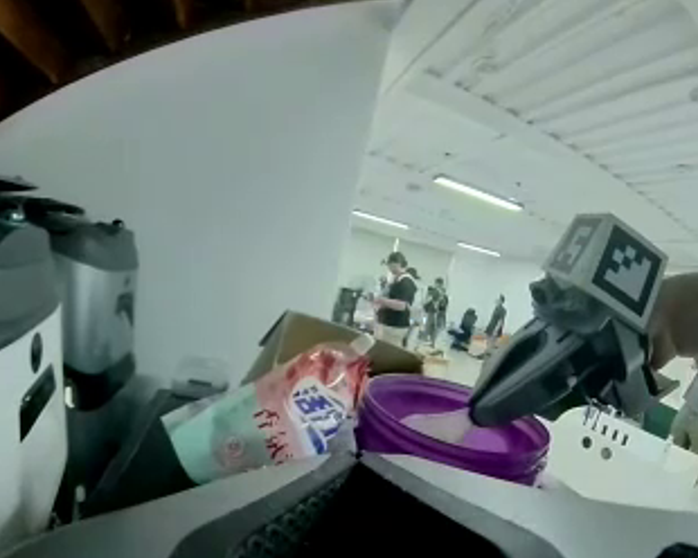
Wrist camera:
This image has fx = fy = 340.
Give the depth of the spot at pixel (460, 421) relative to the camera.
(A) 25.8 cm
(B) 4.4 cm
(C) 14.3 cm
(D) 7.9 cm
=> (A) 25.8 cm
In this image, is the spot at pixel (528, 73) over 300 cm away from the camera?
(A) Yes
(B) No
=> (B) No
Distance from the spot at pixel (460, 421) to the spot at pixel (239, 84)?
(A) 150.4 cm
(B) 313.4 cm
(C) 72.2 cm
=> (A) 150.4 cm
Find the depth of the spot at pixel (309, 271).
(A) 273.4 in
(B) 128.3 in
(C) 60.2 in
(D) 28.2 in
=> (C) 60.2 in
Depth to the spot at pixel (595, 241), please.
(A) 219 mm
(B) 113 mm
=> (A) 219 mm
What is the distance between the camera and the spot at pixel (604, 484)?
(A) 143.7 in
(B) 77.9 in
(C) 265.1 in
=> (B) 77.9 in
